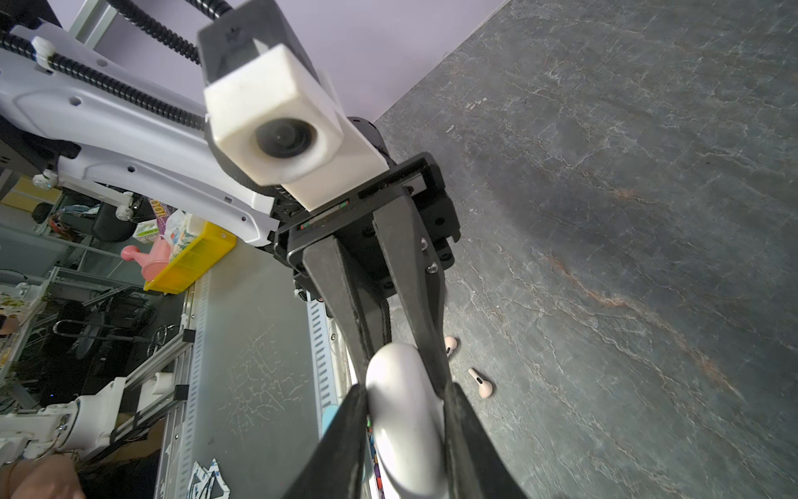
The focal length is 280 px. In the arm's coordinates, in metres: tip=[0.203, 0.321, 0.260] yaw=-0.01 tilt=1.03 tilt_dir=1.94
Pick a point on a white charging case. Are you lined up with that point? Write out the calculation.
White charging case: at (406, 432)
Where the gripper would land if it went straight down: (402, 402)
Offset right in the image ~ 0.006 m
Offset up in the image ~ -0.007 m
Image right, in the arm's axes = (cos(yaw), sin(yaw)) = (cos(-0.01), sin(-0.01)) = (1.000, -0.010)
Image up, in the arm's axes = (-sin(yaw), cos(yaw)) = (0.010, 1.000)
Move = offset right * image right + offset up * image up = 0.006 * (1.000, -0.010) + (-0.007) * (0.010, 1.000) = (0.006, -0.007) m
New position = tip + move = (0.203, 0.321) + (0.006, -0.007) = (0.209, 0.314) m
Distance to move = sqrt(0.006**2 + (-0.007)**2) = 0.009 m
Lined up (within 0.02 m)? 0.009 < 0.02, so yes
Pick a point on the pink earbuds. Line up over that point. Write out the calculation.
Pink earbuds: at (481, 382)
Where the gripper would land if it went straight down: (402, 402)
Offset right in the image ~ -0.043 m (as if seen from straight overhead; perspective puts the point's pixel right of the landing spot)
Offset up in the image ~ 0.012 m
Image right, in the arm's axes = (cos(yaw), sin(yaw)) = (cos(-0.01), sin(-0.01)) = (1.000, -0.010)
Image up, in the arm's axes = (-sin(yaw), cos(yaw)) = (0.010, 1.000)
Move = offset right * image right + offset up * image up = -0.043 * (1.000, -0.010) + 0.012 * (0.010, 1.000) = (-0.043, 0.012) m
New position = tip + move = (0.203, 0.321) + (-0.043, 0.012) = (0.160, 0.333) m
Distance to move = sqrt((-0.043)**2 + 0.012**2) = 0.045 m
Lined up before the move (within 0.02 m)? 0.045 >= 0.02, so no
